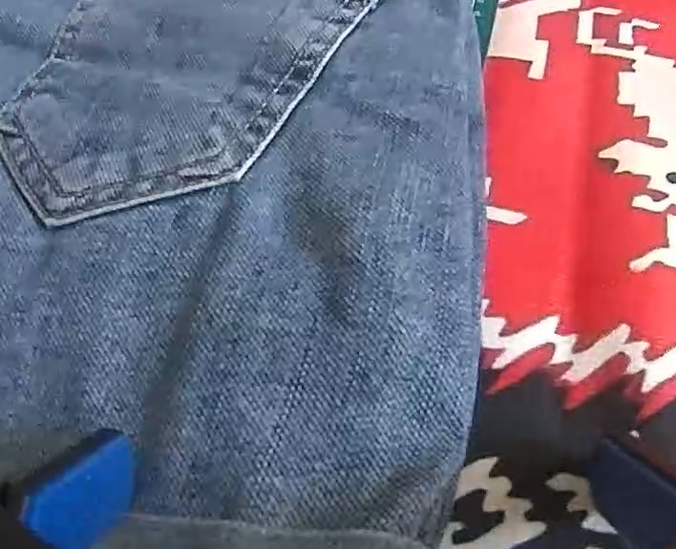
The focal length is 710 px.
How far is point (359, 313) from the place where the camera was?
16.1cm

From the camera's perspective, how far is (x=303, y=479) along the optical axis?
0.141m

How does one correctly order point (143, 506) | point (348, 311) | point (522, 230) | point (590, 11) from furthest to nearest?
point (590, 11) → point (522, 230) → point (348, 311) → point (143, 506)

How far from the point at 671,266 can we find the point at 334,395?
0.345 feet

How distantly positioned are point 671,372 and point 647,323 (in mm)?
16

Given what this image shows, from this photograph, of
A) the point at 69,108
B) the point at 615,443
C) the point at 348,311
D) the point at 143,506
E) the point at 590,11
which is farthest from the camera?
the point at 590,11

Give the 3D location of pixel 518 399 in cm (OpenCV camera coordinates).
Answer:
(4.4, 3.1, 16.8)

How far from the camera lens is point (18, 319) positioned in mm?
176

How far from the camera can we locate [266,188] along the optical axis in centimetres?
19.0

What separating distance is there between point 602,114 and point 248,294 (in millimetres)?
136

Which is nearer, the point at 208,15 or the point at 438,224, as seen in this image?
the point at 438,224

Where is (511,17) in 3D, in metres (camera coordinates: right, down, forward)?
(0.067, -0.100, 0.259)

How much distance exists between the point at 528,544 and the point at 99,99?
18.4 cm

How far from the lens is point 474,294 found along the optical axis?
0.168 m

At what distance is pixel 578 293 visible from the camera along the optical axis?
18.4cm

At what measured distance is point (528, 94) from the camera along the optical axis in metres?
0.231

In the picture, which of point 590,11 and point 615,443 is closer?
point 615,443

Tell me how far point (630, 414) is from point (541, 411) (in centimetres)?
2.3

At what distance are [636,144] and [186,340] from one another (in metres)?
0.153

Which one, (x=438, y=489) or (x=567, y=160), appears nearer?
(x=438, y=489)

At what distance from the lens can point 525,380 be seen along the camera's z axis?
170 mm

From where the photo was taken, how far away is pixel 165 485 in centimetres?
14.4

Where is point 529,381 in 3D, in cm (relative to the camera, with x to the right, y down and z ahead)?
(4.7, 2.7, 17.0)
